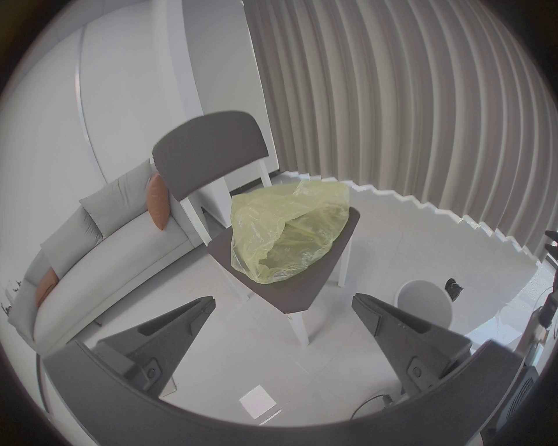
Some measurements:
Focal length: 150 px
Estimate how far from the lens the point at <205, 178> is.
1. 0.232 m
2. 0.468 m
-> 2
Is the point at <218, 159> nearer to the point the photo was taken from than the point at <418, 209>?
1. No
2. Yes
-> 2
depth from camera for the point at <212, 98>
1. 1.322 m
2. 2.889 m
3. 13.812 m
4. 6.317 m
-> 1
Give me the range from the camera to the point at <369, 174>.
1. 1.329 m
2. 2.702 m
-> 1
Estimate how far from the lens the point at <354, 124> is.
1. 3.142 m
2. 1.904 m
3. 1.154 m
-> 3
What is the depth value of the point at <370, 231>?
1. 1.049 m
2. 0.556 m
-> 1
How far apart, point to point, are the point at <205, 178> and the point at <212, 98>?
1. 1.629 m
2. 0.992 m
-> 1
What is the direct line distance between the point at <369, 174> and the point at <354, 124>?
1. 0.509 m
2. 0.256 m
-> 1
